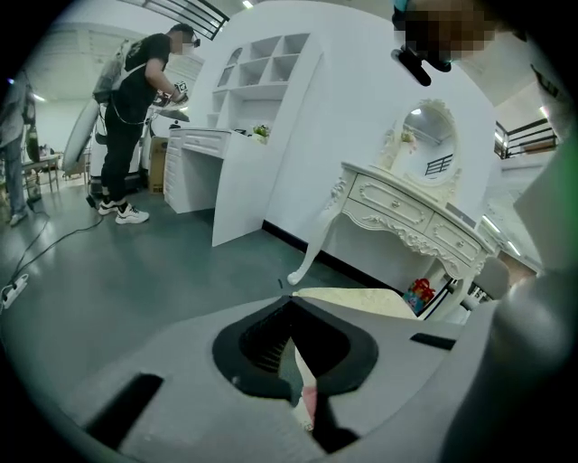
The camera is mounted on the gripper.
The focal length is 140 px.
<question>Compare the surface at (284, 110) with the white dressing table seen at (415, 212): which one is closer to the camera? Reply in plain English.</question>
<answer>Between the white dressing table seen at (415, 212) and the surface at (284, 110), the nearer to the camera turns out to be the white dressing table seen at (415, 212).</answer>
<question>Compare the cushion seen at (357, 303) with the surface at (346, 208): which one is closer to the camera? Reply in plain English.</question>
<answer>Between the surface at (346, 208) and the cushion seen at (357, 303), the nearer to the camera turns out to be the cushion seen at (357, 303).</answer>
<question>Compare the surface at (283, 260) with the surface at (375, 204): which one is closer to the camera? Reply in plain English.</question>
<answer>Between the surface at (375, 204) and the surface at (283, 260), the nearer to the camera turns out to be the surface at (375, 204).</answer>
